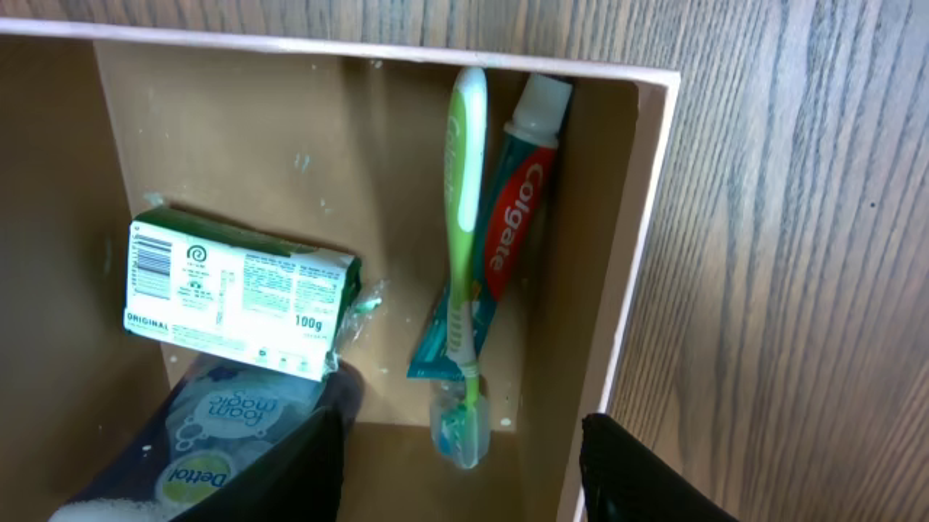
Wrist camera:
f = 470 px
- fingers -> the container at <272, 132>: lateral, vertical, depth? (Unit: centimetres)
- 8.2 cm to the left, 3.4 cm up and 13.1 cm forward, gripper frame.
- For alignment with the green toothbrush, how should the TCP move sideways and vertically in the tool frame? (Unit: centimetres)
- You'd go 0.0 cm to the right and 9.3 cm down.
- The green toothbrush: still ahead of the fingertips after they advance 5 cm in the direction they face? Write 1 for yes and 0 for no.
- 1
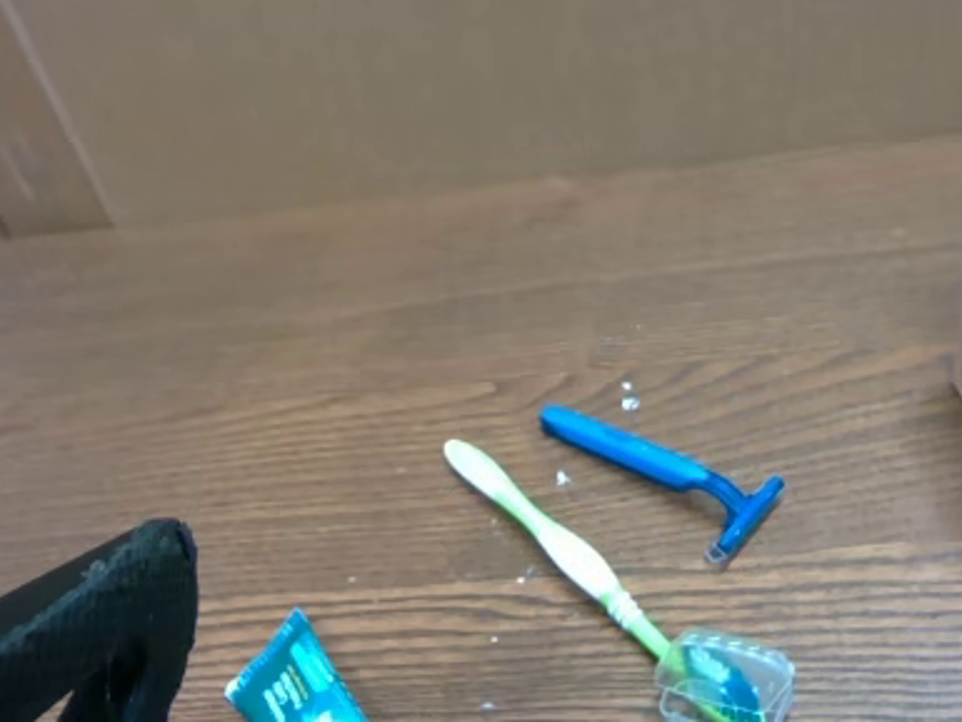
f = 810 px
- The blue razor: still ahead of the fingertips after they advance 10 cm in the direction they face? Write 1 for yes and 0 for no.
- 1
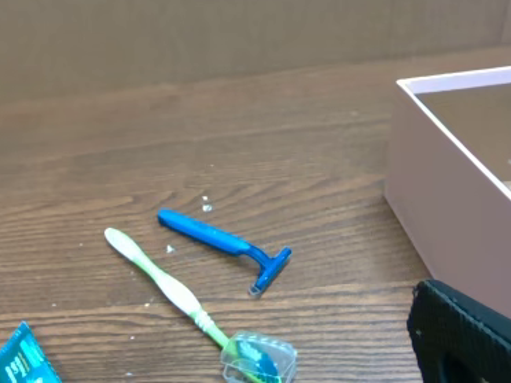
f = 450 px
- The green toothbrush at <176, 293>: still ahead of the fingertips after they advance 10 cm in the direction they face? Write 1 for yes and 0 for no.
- 1
